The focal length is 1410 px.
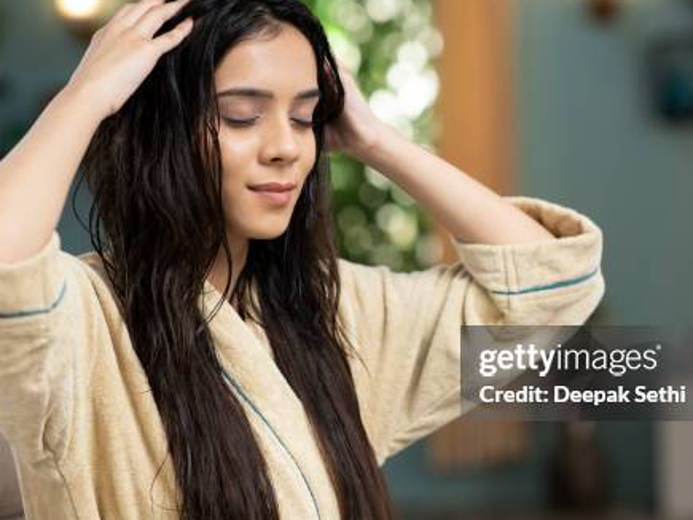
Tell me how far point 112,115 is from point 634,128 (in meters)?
4.40

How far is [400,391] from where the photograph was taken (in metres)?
1.66

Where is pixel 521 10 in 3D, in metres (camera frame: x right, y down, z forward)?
(0.69, -0.98, 5.54)

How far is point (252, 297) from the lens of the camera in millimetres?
1532

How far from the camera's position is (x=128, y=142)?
1356 millimetres

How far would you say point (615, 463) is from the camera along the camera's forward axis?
220 inches

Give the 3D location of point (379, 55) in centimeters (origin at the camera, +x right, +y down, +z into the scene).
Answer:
(13, -81, 557)

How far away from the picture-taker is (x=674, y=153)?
5.51 metres

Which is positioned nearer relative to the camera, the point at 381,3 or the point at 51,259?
the point at 51,259

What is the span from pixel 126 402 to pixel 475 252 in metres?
0.46

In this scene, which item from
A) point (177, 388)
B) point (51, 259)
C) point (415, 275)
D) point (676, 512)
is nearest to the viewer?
point (51, 259)

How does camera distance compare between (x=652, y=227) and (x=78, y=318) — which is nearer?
(x=78, y=318)

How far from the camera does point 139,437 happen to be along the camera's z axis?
1.35m

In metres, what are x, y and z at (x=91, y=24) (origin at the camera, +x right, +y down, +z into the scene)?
(-1.03, -0.95, 5.73)

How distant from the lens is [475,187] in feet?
5.27

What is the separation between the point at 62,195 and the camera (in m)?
1.17

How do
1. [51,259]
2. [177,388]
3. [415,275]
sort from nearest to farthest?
[51,259], [177,388], [415,275]

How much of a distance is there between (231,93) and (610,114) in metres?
4.35

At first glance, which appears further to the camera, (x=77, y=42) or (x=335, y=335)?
(x=77, y=42)

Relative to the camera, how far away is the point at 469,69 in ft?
18.0

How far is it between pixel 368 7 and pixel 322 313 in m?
4.18

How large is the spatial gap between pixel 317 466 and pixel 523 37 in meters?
4.31

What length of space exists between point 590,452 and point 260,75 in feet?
13.9
